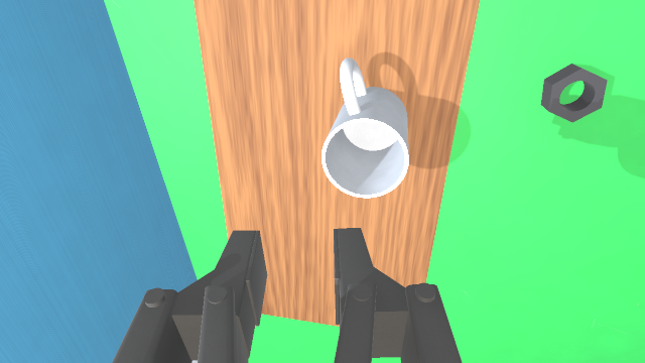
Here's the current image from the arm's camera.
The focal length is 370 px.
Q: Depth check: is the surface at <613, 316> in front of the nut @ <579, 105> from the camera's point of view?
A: No.
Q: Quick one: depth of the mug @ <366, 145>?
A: About 0.368m.
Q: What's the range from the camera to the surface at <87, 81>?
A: About 0.645m.
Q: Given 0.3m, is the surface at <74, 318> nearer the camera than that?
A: No.
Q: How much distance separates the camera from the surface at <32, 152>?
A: About 0.551m.
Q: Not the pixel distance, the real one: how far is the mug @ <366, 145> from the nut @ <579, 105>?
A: About 0.184m.
